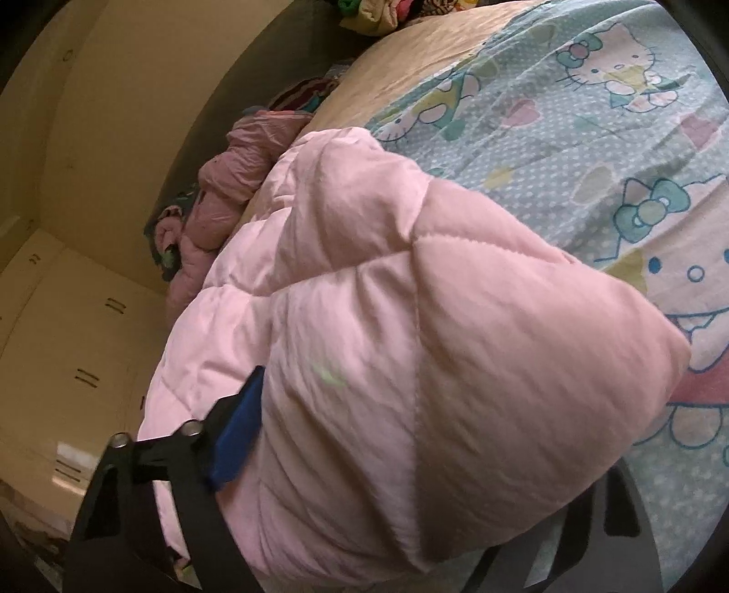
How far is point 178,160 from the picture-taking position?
141.8 cm

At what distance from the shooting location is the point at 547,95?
0.122 m

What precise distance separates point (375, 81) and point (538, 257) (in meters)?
0.672

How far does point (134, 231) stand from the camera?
169.2 cm

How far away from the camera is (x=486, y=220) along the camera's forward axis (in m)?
0.057

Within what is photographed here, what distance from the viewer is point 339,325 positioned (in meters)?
0.069

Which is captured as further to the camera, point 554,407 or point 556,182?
point 556,182

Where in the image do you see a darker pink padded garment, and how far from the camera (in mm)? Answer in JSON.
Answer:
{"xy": [238, 182], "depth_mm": 1027}

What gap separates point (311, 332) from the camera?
7.4 centimetres

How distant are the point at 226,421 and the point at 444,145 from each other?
0.738 ft

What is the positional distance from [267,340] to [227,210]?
123.4 cm

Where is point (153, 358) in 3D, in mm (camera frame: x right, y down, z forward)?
(-1830, 508, 1897)

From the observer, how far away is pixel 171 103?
1.152 m

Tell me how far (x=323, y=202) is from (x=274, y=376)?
0.057m

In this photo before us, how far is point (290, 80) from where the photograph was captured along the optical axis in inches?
48.58

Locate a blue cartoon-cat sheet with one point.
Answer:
(592, 137)

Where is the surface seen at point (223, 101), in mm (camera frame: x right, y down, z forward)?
(-855, -1210, 1224)

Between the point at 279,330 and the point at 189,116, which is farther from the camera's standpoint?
the point at 189,116

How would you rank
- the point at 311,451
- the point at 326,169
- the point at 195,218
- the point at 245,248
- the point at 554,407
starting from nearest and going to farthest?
the point at 554,407
the point at 311,451
the point at 326,169
the point at 245,248
the point at 195,218
